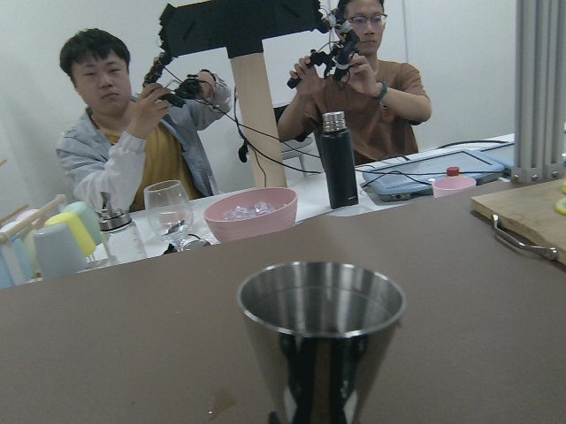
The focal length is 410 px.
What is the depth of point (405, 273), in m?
0.457
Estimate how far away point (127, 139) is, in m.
1.122
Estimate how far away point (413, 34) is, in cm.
240.6
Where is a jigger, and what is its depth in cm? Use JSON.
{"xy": [317, 352], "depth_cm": 17.2}
